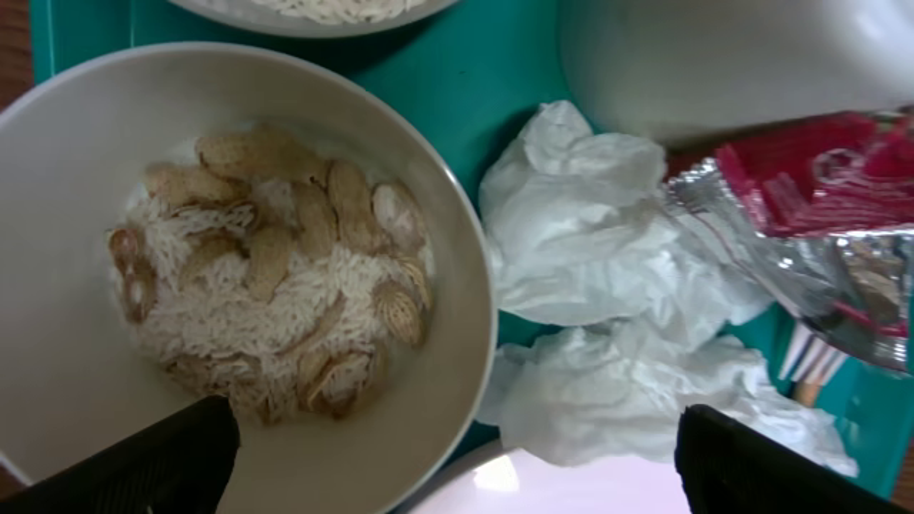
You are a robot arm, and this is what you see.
range to the bowl at x=147, y=97 from gripper tips	10.0 cm
